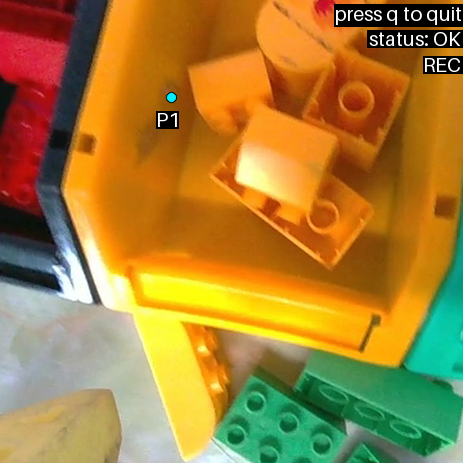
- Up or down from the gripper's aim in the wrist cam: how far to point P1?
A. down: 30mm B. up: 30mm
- B
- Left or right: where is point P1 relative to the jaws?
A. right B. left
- B
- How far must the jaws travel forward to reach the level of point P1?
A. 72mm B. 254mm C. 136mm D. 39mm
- C
